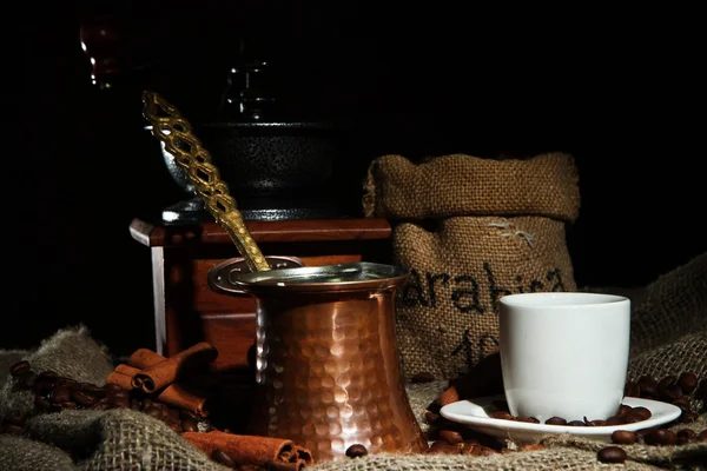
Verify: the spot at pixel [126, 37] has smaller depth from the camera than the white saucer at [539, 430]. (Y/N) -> N.
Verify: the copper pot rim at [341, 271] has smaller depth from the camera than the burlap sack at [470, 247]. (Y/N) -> Y.
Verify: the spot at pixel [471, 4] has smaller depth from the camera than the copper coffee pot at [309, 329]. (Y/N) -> N.
